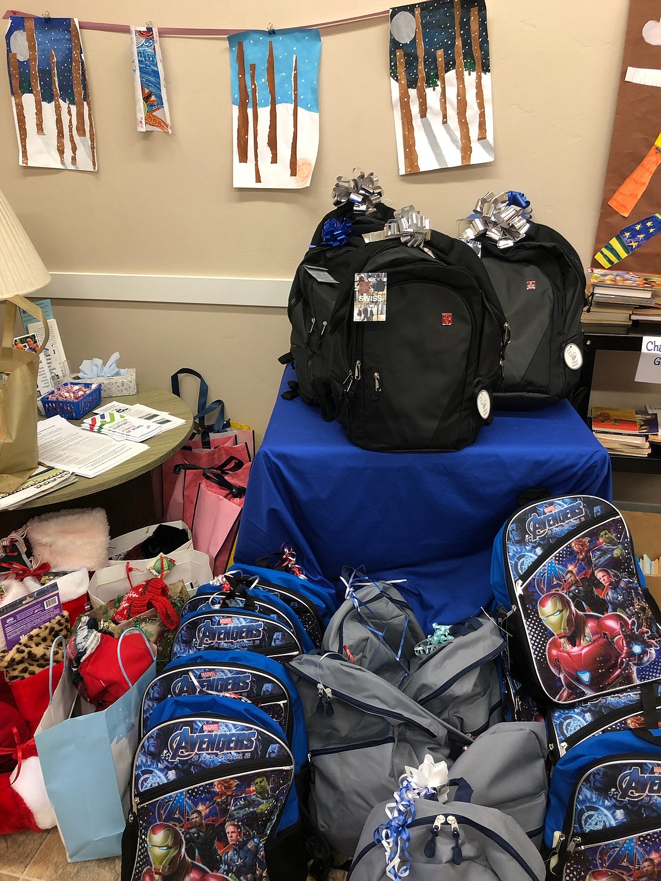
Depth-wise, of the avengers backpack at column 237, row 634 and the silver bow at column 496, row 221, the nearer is the avengers backpack.
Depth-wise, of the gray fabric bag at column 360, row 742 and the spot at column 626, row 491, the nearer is the gray fabric bag at column 360, row 742.
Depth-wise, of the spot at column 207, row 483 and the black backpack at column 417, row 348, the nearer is the black backpack at column 417, row 348.
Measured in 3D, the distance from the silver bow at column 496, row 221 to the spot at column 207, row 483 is 0.90 metres.
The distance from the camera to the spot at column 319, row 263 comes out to 1.74 metres.
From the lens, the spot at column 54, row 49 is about 1.86 metres away.
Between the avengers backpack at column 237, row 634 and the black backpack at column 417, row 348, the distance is 0.62 metres.
